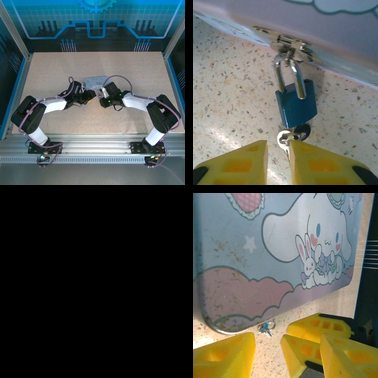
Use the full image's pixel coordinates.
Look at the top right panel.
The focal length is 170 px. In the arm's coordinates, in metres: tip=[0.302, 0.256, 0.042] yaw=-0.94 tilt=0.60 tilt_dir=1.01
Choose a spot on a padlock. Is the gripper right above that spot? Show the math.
Padlock: at (296, 106)
Spot straight below the gripper: (289, 137)
Error right in the picture ≈ 0.008 m
Error up in the picture ≈ 0.023 m
Picture right, in the arm's axes = (cos(yaw), sin(yaw)) = (cos(-0.94), sin(-0.94)) = (0.590, -0.808)
Picture up, in the arm's axes = (-sin(yaw), cos(yaw)) = (0.808, 0.590)
Move = error right × picture right + error up × picture up = 0.008 × (0.590, -0.808) + 0.023 × (0.808, 0.590) = (0.023, 0.007) m
Target = tip + move = (0.302, 0.256) + (0.023, 0.007) = (0.325, 0.263) m
Length of the move = √(0.023² + 0.007²) = 0.024 m
Lined up (within 0.02 m)? 0.024 ≥ 0.02, so no
